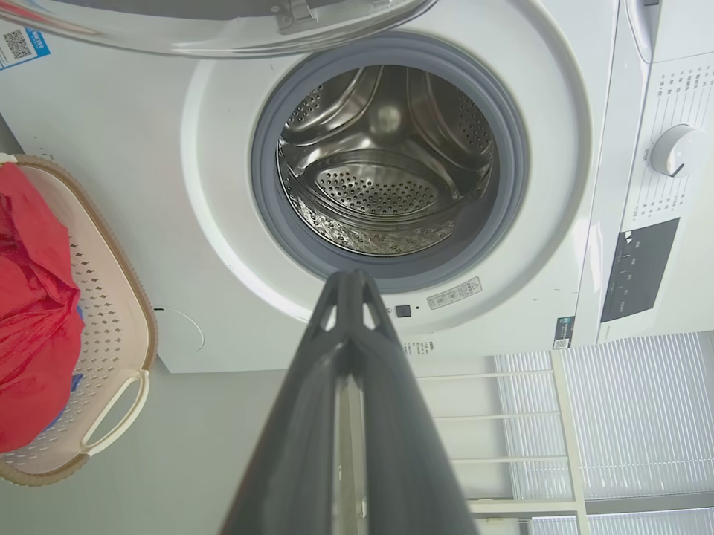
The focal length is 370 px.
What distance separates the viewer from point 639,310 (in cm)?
53.2

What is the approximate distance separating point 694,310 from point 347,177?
69.1 centimetres

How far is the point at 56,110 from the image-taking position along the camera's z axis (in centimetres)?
42.4

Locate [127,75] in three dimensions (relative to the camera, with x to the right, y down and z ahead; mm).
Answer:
(-255, -213, 393)

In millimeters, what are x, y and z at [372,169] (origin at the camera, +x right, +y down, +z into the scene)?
(34, -226, 838)

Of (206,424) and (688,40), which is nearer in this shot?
(688,40)

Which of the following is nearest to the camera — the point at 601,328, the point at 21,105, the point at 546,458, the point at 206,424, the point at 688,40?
the point at 688,40

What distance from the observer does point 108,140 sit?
439mm

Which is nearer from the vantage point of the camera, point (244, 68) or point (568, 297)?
point (244, 68)

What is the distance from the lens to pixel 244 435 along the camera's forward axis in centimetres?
96.5

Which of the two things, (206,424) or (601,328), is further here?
(206,424)

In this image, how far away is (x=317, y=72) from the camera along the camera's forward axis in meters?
0.394

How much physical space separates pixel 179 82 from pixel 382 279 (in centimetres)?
35.4

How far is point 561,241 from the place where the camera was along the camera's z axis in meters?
0.460

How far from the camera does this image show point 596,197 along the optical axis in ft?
1.397

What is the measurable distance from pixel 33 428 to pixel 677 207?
0.789m

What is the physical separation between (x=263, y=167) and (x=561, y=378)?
6.536ft

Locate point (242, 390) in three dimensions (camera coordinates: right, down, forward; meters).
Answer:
(-0.307, 0.328, 0.980)

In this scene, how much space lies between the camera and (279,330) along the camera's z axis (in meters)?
0.596

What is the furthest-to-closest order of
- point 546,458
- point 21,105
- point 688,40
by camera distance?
1. point 546,458
2. point 21,105
3. point 688,40

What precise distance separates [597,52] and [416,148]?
18.72 inches

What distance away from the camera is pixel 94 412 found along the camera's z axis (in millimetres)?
431

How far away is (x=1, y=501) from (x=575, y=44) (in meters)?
0.823
